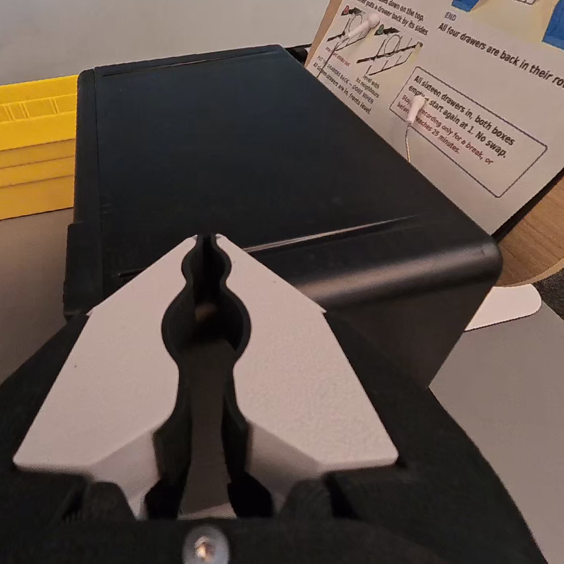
Depth reading at the cabinet at 277,156?
1: 0.132 m 2: 0.307 m 3: 0.467 m 4: 0.201 m

4

Tell me how far into the scene the spot at 252,325 sits, measured from the camera.
1: 0.416 m 2: 0.093 m 3: 0.196 m 4: 0.880 m

2

How far off is the spot at 211,186 from whoever took this picture?
1: 0.182 m 2: 0.267 m 3: 0.124 m 4: 0.085 m

1

